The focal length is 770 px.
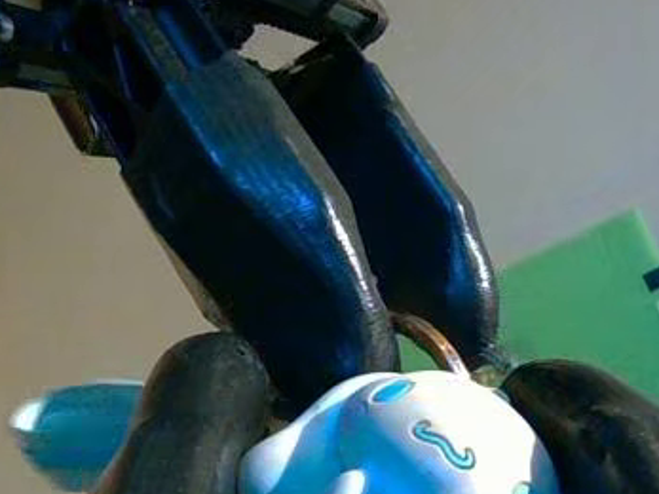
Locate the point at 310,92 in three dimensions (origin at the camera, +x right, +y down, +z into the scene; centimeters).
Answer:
(-0.4, -3.2, 16.2)

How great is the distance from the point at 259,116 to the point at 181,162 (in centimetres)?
1.2

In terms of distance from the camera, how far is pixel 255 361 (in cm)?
9.7

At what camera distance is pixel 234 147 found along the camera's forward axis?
0.10m

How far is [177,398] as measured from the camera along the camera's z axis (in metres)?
0.08

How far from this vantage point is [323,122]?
0.16 m

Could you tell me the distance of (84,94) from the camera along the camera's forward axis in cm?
13.0

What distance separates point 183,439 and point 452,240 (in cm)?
8.0

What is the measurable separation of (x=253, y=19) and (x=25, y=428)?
0.08 metres

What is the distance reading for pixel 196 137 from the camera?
10.5cm

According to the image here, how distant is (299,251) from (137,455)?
0.04 m

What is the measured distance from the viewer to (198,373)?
89 mm

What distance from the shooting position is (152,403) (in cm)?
8.2

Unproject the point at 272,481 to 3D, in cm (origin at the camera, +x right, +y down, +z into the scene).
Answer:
(-0.6, 2.3, 7.5)

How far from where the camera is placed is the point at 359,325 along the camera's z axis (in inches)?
3.67

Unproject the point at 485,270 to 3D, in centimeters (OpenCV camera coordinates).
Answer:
(2.8, 0.4, 13.9)

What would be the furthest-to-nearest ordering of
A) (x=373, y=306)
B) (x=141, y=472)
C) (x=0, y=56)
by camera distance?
(x=0, y=56) > (x=373, y=306) > (x=141, y=472)

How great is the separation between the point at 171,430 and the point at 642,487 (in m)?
0.04

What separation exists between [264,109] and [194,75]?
12 millimetres

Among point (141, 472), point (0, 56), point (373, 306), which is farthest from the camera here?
point (0, 56)

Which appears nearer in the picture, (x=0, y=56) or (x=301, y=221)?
(x=301, y=221)

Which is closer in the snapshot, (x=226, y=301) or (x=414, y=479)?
(x=414, y=479)
